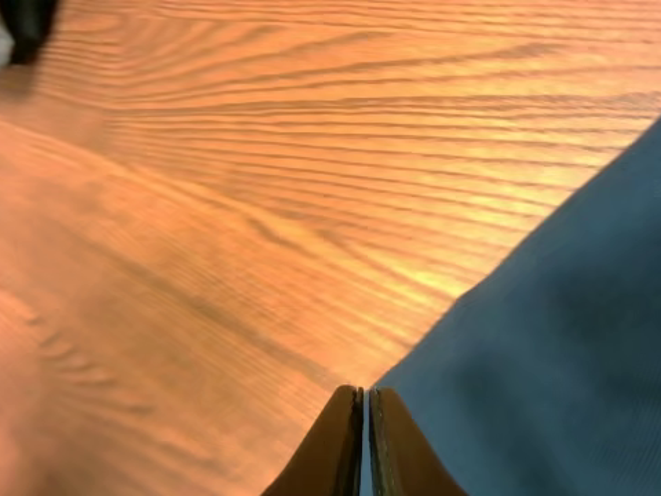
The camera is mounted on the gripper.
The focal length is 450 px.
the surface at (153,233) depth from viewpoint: 35.3 centimeters.
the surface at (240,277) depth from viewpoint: 29.9 centimeters.
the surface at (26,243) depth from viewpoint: 46.3 centimeters.
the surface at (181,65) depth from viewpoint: 35.4 centimeters.
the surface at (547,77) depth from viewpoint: 20.2 centimeters.
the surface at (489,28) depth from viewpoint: 21.9 centimeters.
